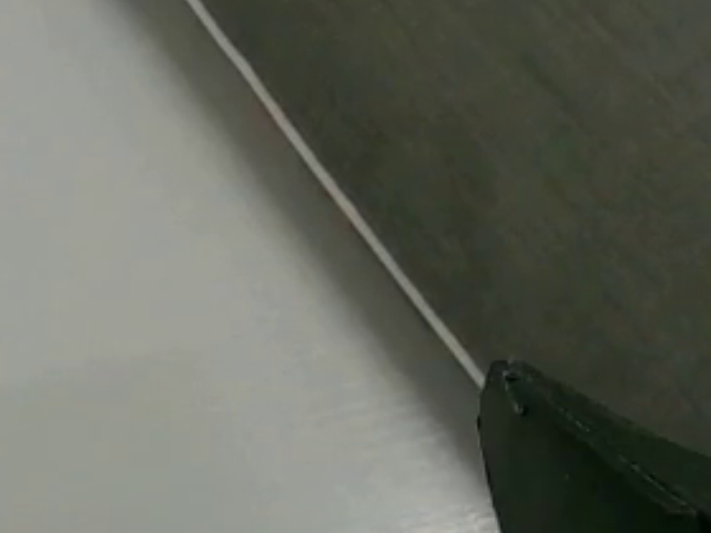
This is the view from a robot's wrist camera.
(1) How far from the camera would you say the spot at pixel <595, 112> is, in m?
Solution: The depth is 0.237 meters.
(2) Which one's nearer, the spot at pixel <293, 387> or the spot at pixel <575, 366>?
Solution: the spot at pixel <575, 366>
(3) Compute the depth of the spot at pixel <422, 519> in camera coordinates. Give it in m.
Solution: Approximately 0.247 meters.
